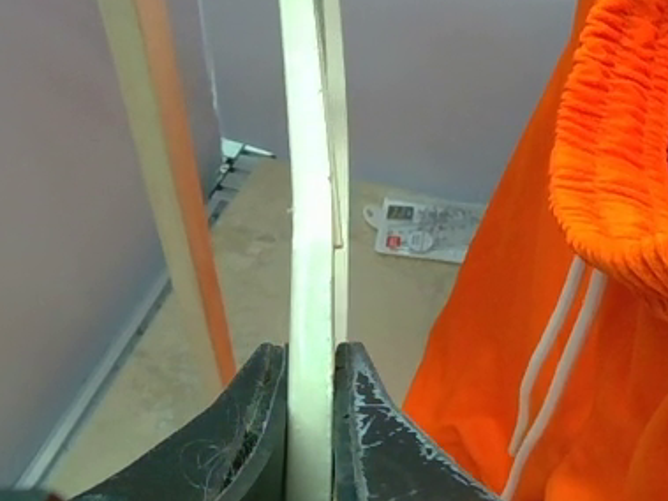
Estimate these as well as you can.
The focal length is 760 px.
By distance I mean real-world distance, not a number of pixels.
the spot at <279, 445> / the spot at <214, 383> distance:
29 cm.
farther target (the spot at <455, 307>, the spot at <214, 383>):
The spot at <455, 307>.
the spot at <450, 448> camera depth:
55 cm.
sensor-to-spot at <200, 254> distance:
31 cm.
